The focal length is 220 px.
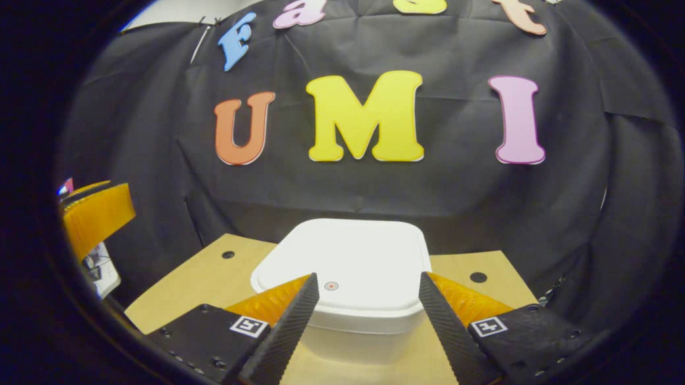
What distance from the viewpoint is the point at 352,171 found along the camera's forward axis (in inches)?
24.11

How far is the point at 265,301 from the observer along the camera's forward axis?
0.10 m

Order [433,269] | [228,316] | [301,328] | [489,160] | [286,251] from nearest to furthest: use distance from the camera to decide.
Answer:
1. [228,316]
2. [301,328]
3. [286,251]
4. [489,160]
5. [433,269]

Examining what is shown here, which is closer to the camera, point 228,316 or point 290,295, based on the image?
point 228,316

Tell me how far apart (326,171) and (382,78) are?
363mm

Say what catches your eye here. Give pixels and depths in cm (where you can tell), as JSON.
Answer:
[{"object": "garbage bin", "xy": [349, 285]}, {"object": "wooden desktop", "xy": [211, 277], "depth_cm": 53.4}]

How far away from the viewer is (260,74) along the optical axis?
0.62 metres

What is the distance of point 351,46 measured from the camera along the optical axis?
51.2cm

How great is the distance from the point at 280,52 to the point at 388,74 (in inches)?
16.84

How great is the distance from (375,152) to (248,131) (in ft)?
1.56

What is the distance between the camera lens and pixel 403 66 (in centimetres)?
48.4

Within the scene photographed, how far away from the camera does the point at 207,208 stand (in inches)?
33.72

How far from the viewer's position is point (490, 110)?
1.376 ft

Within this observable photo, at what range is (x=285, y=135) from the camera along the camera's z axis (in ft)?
2.13

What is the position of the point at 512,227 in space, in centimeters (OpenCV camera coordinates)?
(54.6, 13.9, 50.4)

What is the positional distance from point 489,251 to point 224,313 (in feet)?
2.57

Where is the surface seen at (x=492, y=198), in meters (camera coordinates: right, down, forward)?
(0.433, 0.025, 0.493)

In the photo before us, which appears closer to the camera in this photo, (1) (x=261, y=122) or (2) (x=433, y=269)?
(2) (x=433, y=269)
